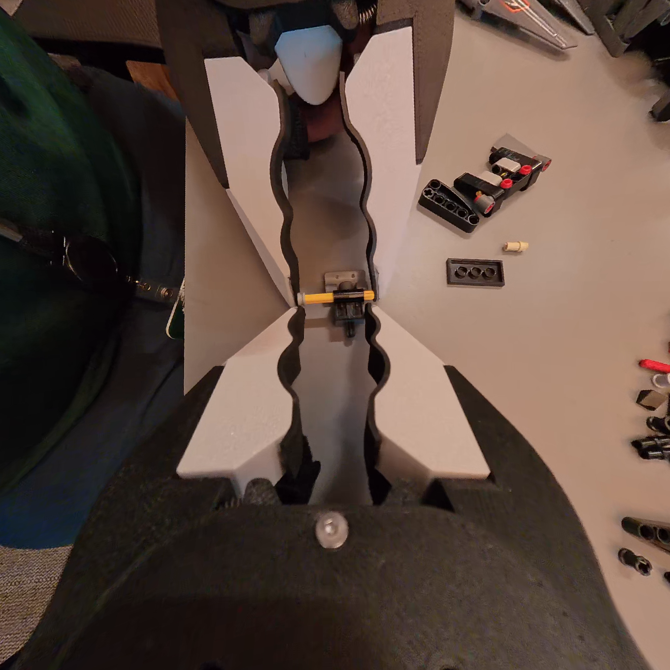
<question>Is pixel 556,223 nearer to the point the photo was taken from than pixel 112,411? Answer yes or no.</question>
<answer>yes</answer>
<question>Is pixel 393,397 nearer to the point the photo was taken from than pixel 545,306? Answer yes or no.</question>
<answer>yes</answer>
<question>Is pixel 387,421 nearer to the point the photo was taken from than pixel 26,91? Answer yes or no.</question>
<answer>yes</answer>
